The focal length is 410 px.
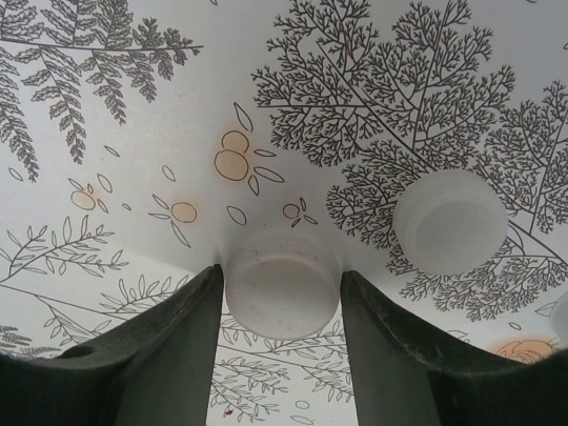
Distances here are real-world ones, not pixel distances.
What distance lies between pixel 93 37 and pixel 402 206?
10.2 centimetres

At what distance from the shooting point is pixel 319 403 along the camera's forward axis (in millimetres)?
184

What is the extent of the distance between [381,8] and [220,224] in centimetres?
8.0

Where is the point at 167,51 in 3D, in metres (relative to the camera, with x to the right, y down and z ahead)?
(-0.032, -0.044, 0.114)

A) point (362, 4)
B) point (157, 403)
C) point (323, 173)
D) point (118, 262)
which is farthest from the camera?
point (118, 262)

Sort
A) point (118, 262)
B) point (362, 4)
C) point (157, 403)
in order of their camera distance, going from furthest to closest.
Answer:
point (118, 262), point (362, 4), point (157, 403)

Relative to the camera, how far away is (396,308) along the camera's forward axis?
4.04 inches

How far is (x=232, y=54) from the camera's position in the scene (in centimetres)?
11.4

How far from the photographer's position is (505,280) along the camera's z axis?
0.146m

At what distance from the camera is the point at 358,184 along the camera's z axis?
5.16 inches

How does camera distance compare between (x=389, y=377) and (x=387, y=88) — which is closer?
(x=389, y=377)

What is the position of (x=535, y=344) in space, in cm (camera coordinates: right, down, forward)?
(10.0, 5.2, 16.1)

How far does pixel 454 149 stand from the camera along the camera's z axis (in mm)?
124

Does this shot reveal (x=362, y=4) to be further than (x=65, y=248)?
No

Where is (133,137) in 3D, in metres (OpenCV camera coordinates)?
(-0.046, -0.023, 0.127)

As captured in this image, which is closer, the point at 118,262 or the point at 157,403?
the point at 157,403

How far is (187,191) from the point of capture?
0.443ft

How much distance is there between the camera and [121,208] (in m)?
0.139

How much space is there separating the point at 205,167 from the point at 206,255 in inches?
1.32

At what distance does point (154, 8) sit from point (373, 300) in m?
0.096

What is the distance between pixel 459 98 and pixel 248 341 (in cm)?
11.7

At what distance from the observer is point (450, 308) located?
0.504 ft

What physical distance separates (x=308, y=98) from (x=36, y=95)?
3.15 inches
